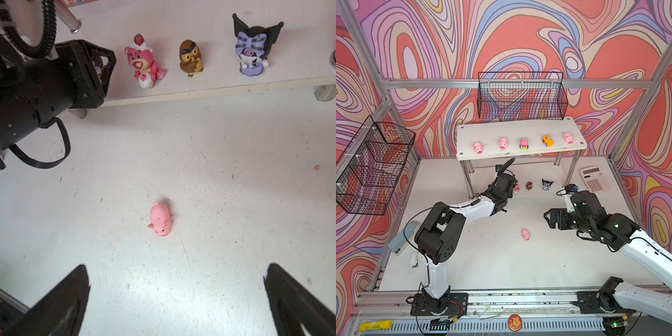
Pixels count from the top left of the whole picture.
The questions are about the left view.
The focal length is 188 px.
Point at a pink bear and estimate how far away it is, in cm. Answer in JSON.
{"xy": [142, 62], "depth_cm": 27.1}
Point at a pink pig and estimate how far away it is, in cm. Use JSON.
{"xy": [160, 220], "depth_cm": 29.3}
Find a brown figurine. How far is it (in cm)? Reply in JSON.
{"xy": [190, 57], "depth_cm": 25.5}
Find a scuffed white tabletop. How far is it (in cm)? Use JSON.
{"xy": [294, 189], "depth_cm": 26.4}
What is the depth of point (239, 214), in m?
0.28
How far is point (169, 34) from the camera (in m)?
0.32
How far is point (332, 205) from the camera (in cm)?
24.6
